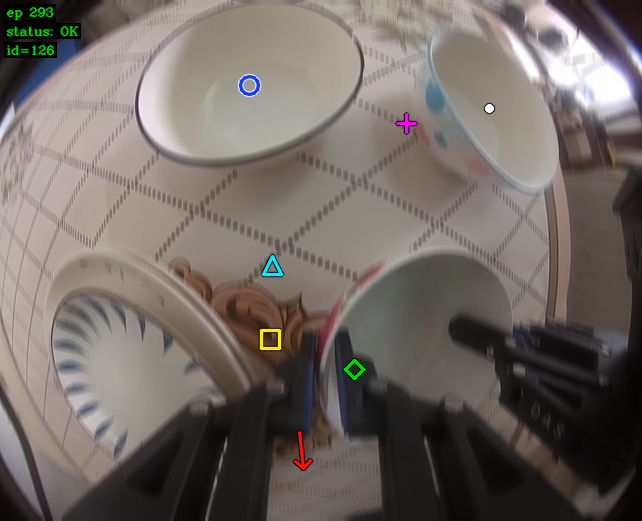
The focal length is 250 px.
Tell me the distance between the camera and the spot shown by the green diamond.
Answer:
8.7 cm
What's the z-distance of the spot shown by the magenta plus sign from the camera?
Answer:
16.1 cm
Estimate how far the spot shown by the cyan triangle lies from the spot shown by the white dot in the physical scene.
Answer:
26.0 cm
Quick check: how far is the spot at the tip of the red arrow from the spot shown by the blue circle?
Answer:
35.9 cm
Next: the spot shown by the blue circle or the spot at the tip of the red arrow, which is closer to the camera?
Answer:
the spot shown by the blue circle
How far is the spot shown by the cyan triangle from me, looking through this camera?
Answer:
16.7 cm
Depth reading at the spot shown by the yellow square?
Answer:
17.4 cm
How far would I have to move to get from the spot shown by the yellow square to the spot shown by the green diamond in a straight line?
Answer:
10.1 cm
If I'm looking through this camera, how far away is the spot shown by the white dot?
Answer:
16.4 cm
